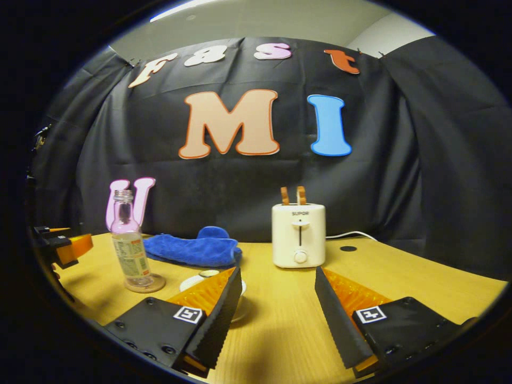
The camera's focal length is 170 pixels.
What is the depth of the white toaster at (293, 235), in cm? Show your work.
Real size: about 12.3 cm
Edge pixels: (272, 236), (324, 235)
Apparent size = sqrt((324 - 272)^2 + (236 - 235)^2) = 52 px
Depth = focal length * real size / apparent size = 170 * 12.3 / 52 = 40.2 cm
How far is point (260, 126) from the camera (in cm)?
59.6
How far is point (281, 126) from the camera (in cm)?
60.7
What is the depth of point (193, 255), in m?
0.354
